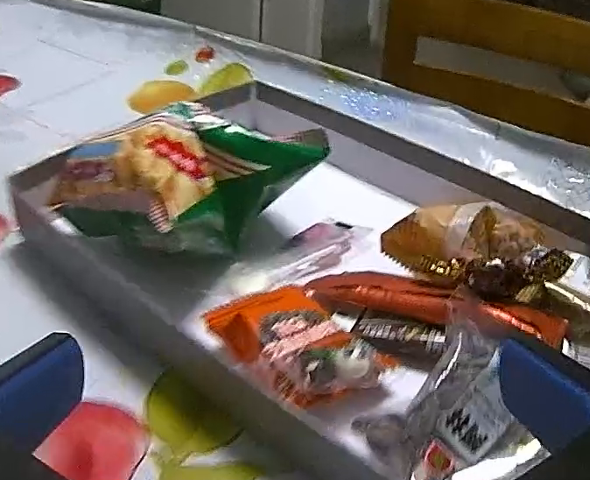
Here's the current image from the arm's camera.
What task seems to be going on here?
A gripper seems to be picking up or sorting packaged items in a shallow box.
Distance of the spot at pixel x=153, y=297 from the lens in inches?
12.3
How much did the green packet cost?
I can't tell the green packet's price from this photo.
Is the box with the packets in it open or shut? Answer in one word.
Open
